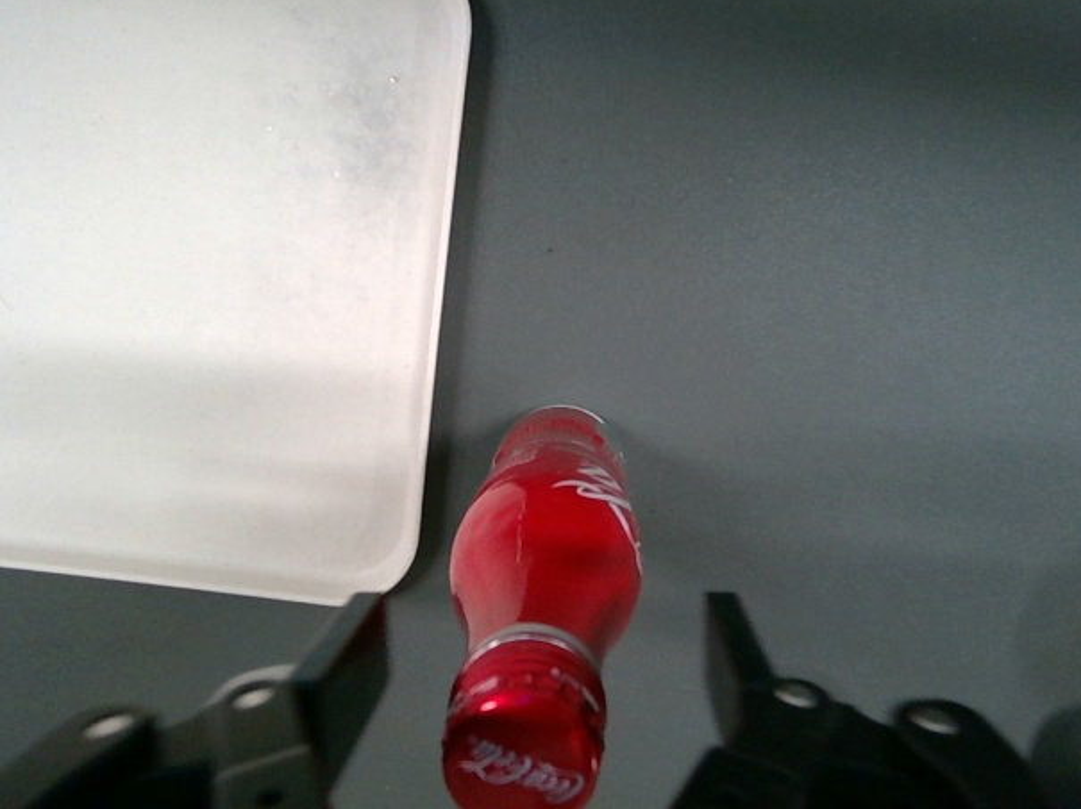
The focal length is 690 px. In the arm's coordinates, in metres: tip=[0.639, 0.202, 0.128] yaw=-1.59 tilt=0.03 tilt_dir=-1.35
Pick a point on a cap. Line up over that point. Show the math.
Cap: pixel (522, 747)
Spot straight below the gripper: (537, 617)
Gap right in the image ~ -0.001 m
Gap up in the image ~ 0.000 m
Image right, in the arm's axes = (cos(yaw), sin(yaw)) = (cos(-1.59), sin(-1.59)) = (-0.019, -1.000)
Image up, in the arm's axes = (-sin(yaw), cos(yaw)) = (1.000, -0.019)
Move = gap right * image right + gap up * image up = -0.001 * (-0.019, -1.000) + 0.000 * (1.000, -0.019) = (0.000, 0.001) m
Goal = tip + move = (0.639, 0.202) + (0.000, 0.001) = (0.639, 0.203) m
Length of the move = sqrt(0.000**2 + 0.001**2) = 0.001 m
Lined up already (within 0.02 m)? 0.001 < 0.02, so yes
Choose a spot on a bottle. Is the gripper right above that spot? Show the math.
Bottle: pixel (545, 575)
Spot straight below the gripper: (537, 617)
Gap right in the image ~ 0.002 m
Gap up in the image ~ 0.011 m
Image right, in the arm's axes = (cos(yaw), sin(yaw)) = (cos(-1.59), sin(-1.59)) = (-0.019, -1.000)
Image up, in the arm's axes = (-sin(yaw), cos(yaw)) = (1.000, -0.019)
Move = gap right * image right + gap up * image up = 0.002 * (-0.019, -1.000) + 0.011 * (1.000, -0.019) = (0.011, -0.002) m
Goal = tip + move = (0.639, 0.202) + (0.011, -0.002) = (0.650, 0.200) m
Length of the move = sqrt(0.011**2 + (-0.002)**2) = 0.011 m
Lined up (within 0.02 m)? 0.011 < 0.02, so yes
